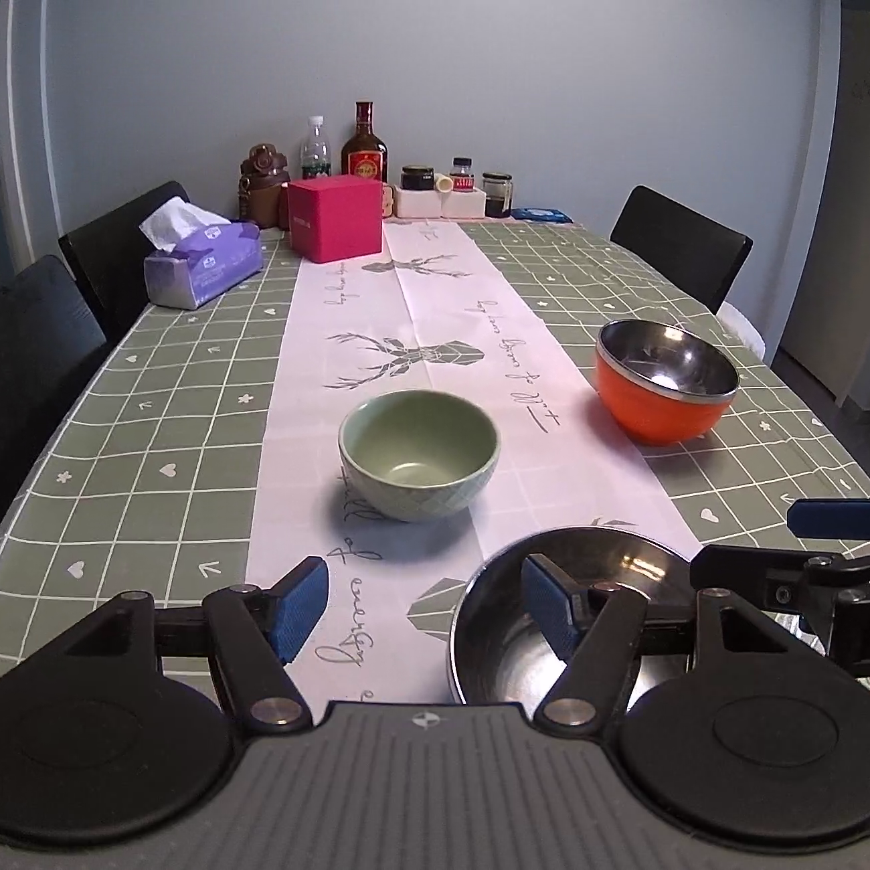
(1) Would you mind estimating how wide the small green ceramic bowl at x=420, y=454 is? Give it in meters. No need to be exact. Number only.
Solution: 0.10
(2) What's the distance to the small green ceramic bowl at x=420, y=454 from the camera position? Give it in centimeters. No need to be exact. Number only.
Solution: 35
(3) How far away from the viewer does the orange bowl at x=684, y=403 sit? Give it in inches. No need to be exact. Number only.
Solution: 13
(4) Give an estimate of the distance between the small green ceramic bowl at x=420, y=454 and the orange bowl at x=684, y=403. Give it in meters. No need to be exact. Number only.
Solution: 0.20
